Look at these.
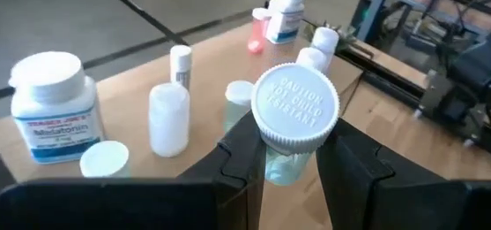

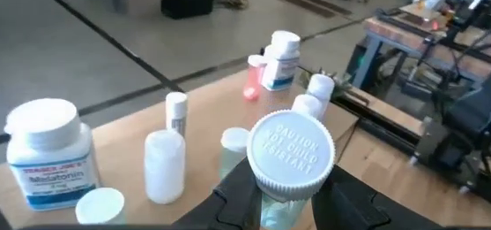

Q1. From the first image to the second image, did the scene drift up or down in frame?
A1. Down

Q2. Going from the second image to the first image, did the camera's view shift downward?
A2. Yes

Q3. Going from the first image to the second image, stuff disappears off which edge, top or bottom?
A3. Bottom

